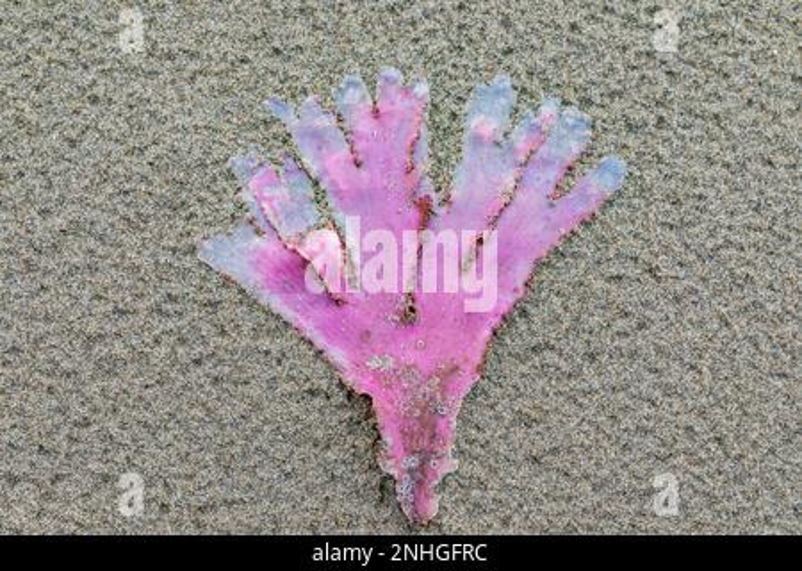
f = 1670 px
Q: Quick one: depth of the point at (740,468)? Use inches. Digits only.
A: 20.3
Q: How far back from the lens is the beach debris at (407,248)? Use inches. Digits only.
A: 20.2
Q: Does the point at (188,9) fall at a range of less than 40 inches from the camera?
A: yes
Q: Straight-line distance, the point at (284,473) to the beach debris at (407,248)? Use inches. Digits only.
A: 3.1
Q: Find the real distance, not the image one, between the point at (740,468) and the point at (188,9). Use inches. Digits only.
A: 8.7
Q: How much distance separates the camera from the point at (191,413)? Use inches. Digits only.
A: 20.2
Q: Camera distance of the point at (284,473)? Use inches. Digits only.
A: 20.1
